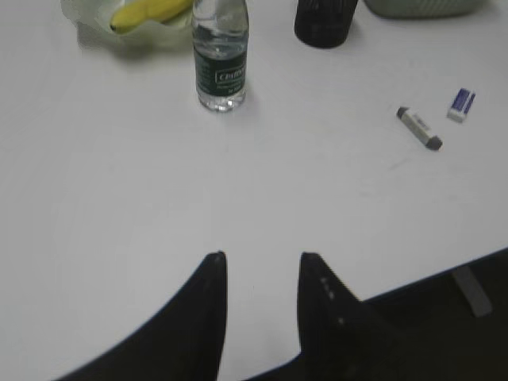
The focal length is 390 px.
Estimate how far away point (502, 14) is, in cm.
62.1
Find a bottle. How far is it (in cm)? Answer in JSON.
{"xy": [219, 20], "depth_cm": 37.4}
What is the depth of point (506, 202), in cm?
42.9
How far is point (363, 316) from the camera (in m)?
0.082
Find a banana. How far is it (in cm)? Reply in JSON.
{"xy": [124, 13], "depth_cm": 46.6}
